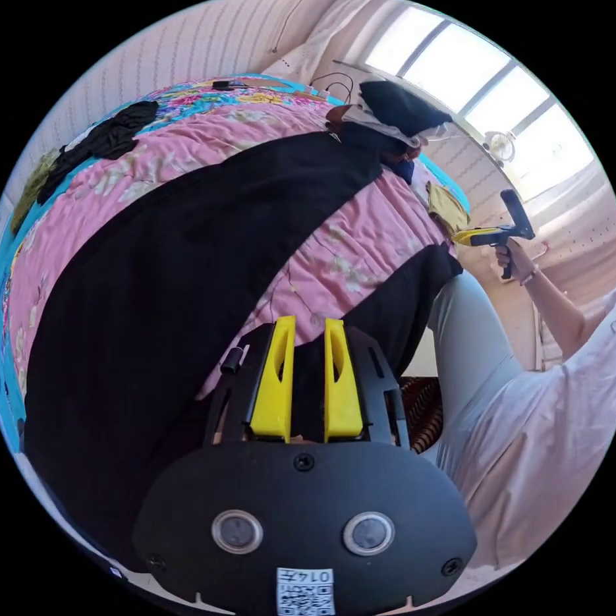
Prompt: I want the one farther from the camera, the spot at pixel [210, 456] or the spot at pixel [196, 194].
Response: In terms of distance to the camera, between the spot at pixel [210, 456] and the spot at pixel [196, 194] the larger belongs to the spot at pixel [196, 194].

Prompt: Taking the spot at pixel [174, 195] as the closer one, how much farther is the spot at pixel [458, 281]?
Response: The distance from the camera to the spot at pixel [458, 281] exceeds that to the spot at pixel [174, 195] by 184 millimetres.

Prompt: Report the depth value at the spot at pixel [366, 214].
Response: The spot at pixel [366, 214] appears at a camera distance of 341 millimetres.

Prompt: Is the spot at pixel [163, 217] less than 460 millimetres from the camera?
Response: Yes

